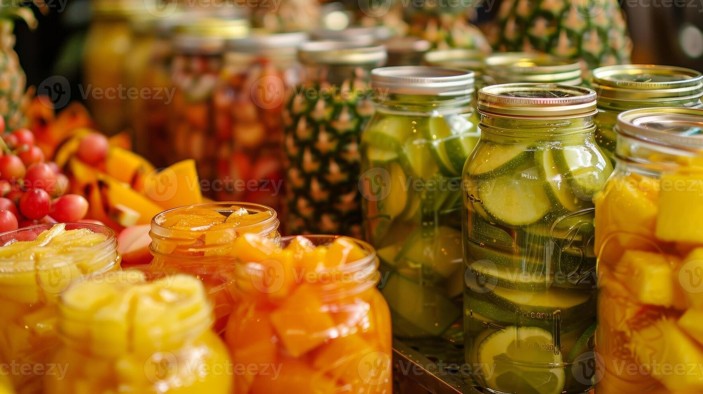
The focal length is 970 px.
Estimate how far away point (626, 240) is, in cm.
52.8
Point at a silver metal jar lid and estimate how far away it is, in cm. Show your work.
Pixel: (537, 101)
Opposite edges: (479, 100), (595, 103)
Apparent span = √((595 − 479)² + (103 − 100)²) = 116 px
Real span ≈ 6.8 cm
Depth = focal length × real span ÷ apparent span = 970 × 6.8 ÷ 116 = 56.9 cm
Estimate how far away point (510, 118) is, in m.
0.57
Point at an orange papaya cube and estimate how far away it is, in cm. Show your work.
Pixel: (302, 321)
Opposite edges: (299, 355), (306, 285)
Apparent span = √((306 − 299)² + (355 − 285)²) = 70 px
Real span ≈ 3.8 cm
Depth = focal length × real span ÷ apparent span = 970 × 3.8 ÷ 70 = 52.7 cm
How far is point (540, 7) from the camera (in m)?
0.80
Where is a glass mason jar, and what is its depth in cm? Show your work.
Pixel: (418, 191)
Opposite edges: (418, 66), (418, 336)
Apparent span = 336 − 66 = 270 px
Real span ≈ 18.3 cm
Depth = focal length × real span ÷ apparent span = 970 × 18.3 ÷ 270 = 65.7 cm
